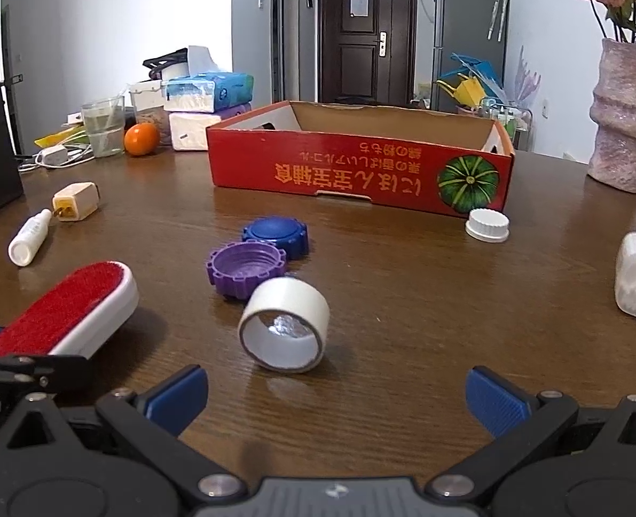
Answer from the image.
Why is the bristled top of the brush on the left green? It isn't green; the top of the brush is red.
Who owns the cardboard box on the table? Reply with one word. Unknown
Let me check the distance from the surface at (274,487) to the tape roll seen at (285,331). Looks like 16.5 cm.
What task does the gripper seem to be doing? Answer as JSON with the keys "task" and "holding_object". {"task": "possibly getting ready to pick up something from the table", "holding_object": false}
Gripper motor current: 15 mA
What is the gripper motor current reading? It reads 15 mA.
